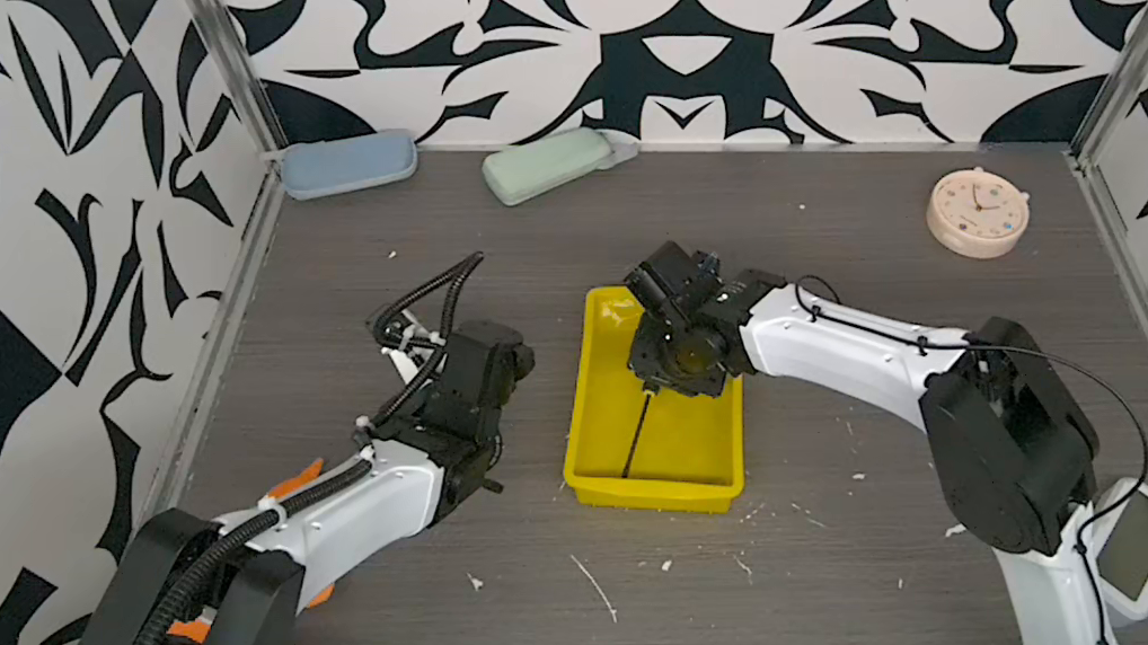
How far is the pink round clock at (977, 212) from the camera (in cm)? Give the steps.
Actual size ≈ 13.0 cm
Edge pixels: (931, 188), (1023, 235)
Apparent size = √((1023 - 931)² + (235 - 188)²) = 103 px
Focal length ≈ 850 px
Depth = focal length · actual size / apparent size = 850 · 13.0 / 103 = 107.3 cm
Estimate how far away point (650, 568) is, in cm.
86.2
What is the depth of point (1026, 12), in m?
1.11
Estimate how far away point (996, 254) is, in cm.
111.8
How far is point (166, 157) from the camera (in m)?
1.01
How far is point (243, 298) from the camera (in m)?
1.12
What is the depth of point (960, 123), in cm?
125.0
